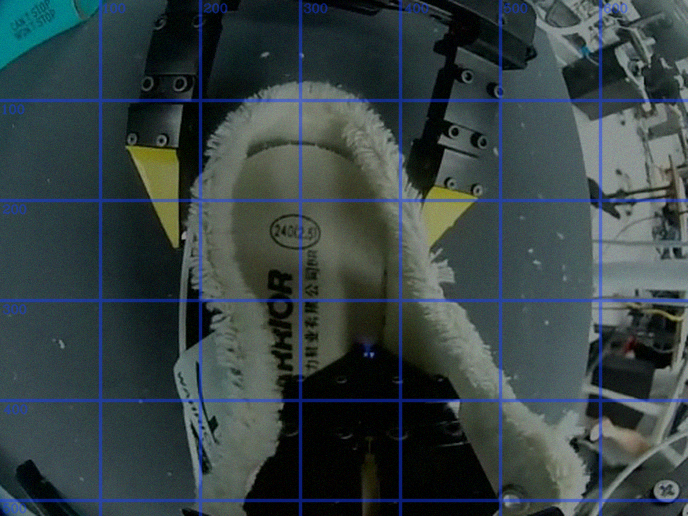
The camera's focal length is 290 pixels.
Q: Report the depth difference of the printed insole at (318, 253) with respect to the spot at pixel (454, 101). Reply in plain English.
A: 0.8 in, approximately.
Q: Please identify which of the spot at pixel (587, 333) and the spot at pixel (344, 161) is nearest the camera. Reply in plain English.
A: That would be the spot at pixel (344, 161).
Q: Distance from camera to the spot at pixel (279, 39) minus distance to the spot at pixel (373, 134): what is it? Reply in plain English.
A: Around 1.0 in deeper.
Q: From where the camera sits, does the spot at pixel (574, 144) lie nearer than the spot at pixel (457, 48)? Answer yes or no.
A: No.
